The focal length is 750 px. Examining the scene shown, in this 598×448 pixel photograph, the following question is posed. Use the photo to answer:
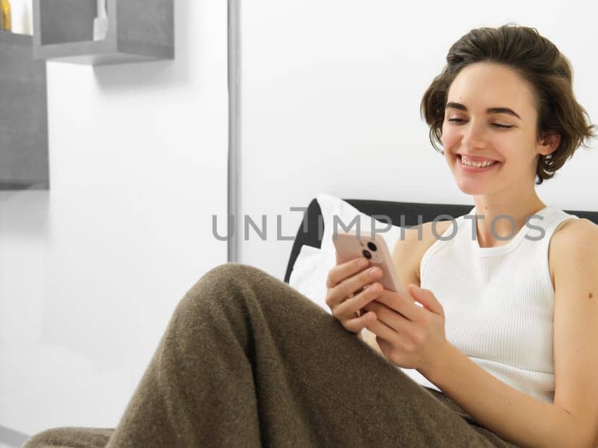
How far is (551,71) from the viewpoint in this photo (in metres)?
1.17

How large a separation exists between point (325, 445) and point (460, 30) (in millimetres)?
1093

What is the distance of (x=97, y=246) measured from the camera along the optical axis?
1.80m

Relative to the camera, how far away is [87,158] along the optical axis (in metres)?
1.72

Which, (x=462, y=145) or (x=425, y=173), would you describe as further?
(x=425, y=173)

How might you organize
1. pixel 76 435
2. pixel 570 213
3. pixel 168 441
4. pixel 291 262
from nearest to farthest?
1. pixel 168 441
2. pixel 76 435
3. pixel 570 213
4. pixel 291 262

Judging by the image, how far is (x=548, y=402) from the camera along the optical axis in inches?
40.8

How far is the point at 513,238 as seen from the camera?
122 cm

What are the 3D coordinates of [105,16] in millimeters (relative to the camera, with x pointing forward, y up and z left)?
(1895, 508, 467)

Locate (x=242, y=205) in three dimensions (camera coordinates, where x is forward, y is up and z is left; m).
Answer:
(2.10, 0.05, 0.15)

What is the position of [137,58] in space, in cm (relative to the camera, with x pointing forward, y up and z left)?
(196, 42, 41)

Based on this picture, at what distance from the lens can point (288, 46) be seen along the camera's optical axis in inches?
77.8

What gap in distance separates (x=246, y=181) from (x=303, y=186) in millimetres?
191

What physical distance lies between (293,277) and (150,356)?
0.50m

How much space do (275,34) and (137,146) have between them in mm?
464

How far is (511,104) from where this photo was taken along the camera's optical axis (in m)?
1.16

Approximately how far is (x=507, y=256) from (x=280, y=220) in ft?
3.06

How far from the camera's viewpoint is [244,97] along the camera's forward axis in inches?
81.5

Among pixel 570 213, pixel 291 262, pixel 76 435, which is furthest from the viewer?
pixel 291 262

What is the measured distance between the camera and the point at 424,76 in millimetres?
1720

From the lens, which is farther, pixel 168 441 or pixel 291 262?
pixel 291 262

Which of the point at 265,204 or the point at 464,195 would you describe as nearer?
the point at 464,195

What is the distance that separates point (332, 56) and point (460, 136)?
755 millimetres
